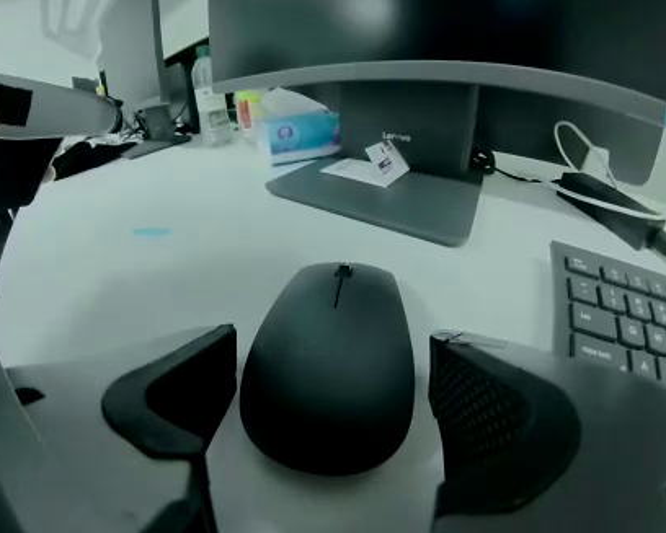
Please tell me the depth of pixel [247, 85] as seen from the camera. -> 24.5 centimetres.
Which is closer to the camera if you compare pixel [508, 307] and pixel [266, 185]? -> Pixel [508, 307].
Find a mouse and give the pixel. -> [335, 362]
